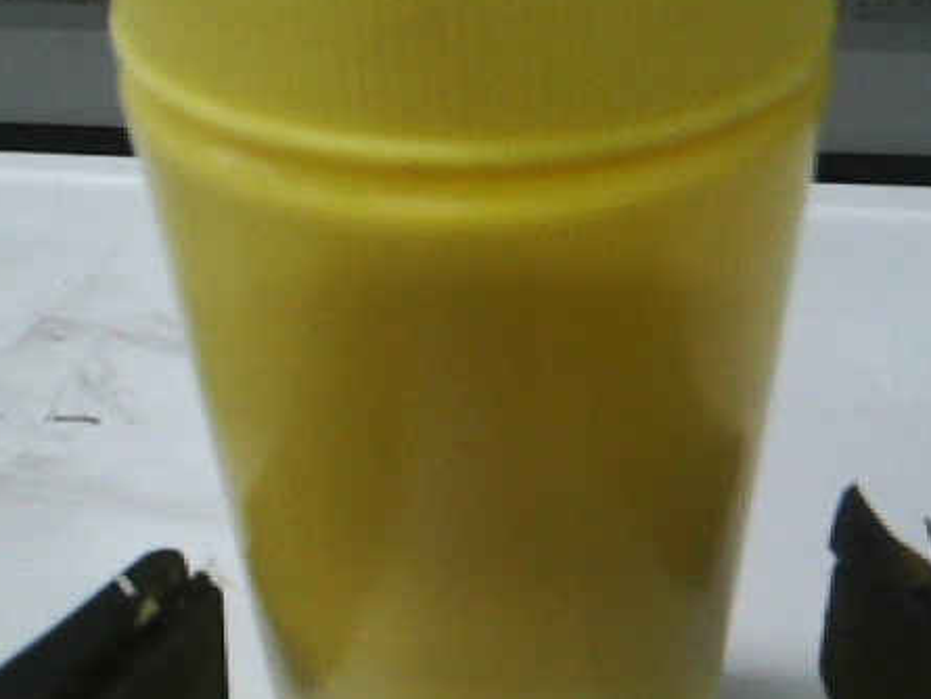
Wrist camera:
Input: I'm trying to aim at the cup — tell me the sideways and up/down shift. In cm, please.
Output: 0.5 centimeters to the left and 6.0 centimeters up to line up with the cup.
